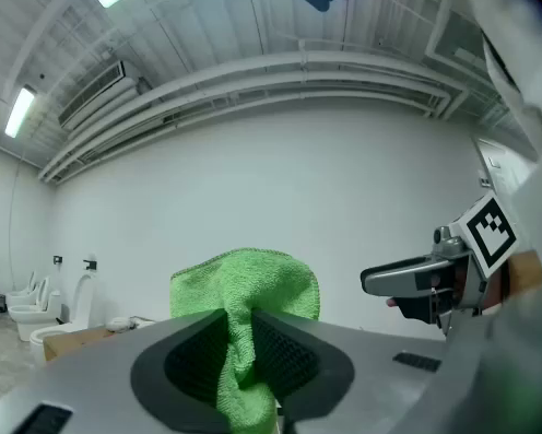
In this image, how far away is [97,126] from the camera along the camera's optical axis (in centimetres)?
106.3

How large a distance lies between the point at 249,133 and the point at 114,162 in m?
1.83

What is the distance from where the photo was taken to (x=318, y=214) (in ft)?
3.90

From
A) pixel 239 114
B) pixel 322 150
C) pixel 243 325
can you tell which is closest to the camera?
pixel 243 325

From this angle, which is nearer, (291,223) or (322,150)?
(291,223)

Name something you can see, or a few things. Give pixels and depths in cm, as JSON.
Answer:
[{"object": "green cloth", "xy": [245, 305], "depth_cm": 9.9}]

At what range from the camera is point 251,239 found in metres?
1.16

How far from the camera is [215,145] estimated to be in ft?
4.62

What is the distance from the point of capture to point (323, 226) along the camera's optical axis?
1164 mm

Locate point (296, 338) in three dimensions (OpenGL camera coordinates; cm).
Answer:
(1.4, -5.4, -6.4)

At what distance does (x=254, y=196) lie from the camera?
4.096 ft

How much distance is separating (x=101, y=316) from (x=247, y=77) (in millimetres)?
2768

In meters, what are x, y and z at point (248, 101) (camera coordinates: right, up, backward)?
(-0.167, 1.069, -1.357)

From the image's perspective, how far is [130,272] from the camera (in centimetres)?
112.4

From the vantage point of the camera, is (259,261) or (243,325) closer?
(243,325)

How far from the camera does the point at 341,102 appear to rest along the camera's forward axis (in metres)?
1.49

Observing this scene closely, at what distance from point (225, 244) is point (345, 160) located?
3.787ft

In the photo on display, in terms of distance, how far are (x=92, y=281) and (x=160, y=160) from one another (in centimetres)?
143.7
